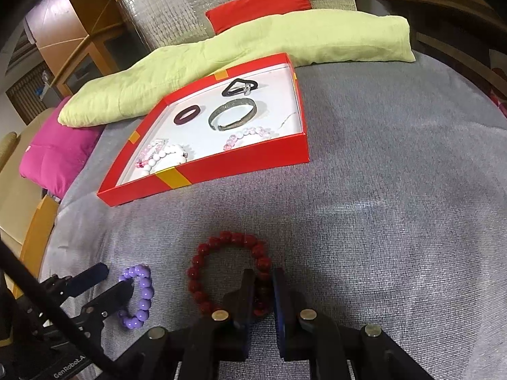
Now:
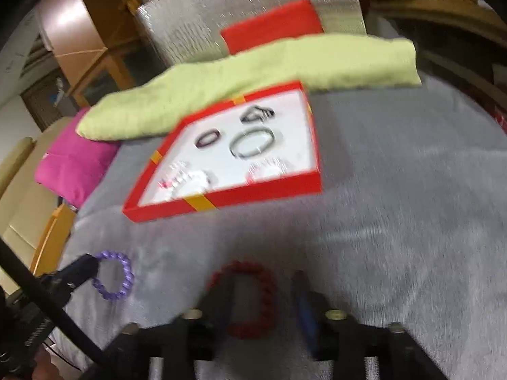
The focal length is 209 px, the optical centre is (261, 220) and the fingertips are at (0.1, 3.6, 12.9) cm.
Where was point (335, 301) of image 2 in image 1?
[327, 287]
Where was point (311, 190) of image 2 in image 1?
[296, 158]
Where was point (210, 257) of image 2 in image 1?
[183, 237]
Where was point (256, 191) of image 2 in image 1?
[234, 160]
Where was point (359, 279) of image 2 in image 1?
[356, 260]
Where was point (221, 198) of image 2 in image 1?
[196, 171]
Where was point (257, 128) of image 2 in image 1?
[239, 100]
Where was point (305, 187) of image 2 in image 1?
[289, 154]
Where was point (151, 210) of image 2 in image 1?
[124, 191]
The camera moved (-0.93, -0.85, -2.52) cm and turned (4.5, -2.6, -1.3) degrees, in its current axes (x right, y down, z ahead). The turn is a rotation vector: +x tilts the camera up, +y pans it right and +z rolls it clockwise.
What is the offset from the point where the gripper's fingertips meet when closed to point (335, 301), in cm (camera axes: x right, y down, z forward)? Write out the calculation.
Same point in image 1: (327, 287)
Lens distortion: too large to triangulate
Estimated depth ≈ 13.2 cm
Right of the camera ≈ 5.1 cm
Down from the camera ≈ 5.6 cm
From the fingertips = (right, down, depth) - fingertips = (5.1, 5.6, 13.2) - (0.1, 3.6, 12.9) = (5.0, 2.0, 0.3) cm
Between the fingers? no
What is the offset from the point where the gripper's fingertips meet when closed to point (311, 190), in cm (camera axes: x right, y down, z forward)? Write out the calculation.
Same point in image 1: (296, 158)
Lens distortion: too large to triangulate
Estimated depth ≈ 18.9 cm
Right of the camera = (x - centre x) * depth / focal length = (311 - 261) * 18.9 / 209 = 4.5 cm
Down from the camera = (y - centre y) * depth / focal length = (190 - 220) * 18.9 / 209 = -2.7 cm
From the fingertips = (right, down, depth) - fingertips = (4.5, -2.7, 18.9) - (0.1, 3.6, 12.9) = (4.4, -6.3, 6.0) cm
Between the fingers? no
